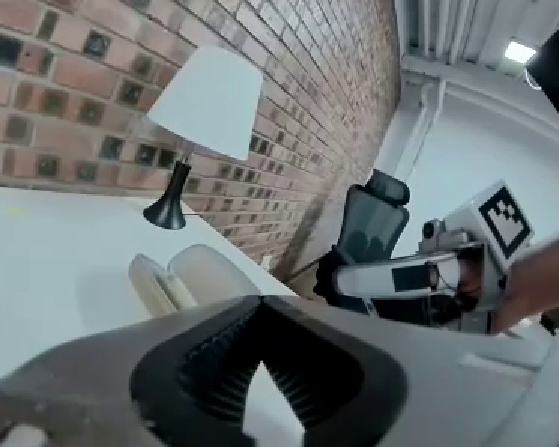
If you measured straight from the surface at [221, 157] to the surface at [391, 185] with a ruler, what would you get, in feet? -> 3.7 ft
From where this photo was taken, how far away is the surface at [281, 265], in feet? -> 5.4 ft
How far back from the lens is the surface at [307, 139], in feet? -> 3.4 ft
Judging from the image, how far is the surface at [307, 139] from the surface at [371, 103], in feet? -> 3.3 ft
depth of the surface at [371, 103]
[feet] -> 5.2 ft
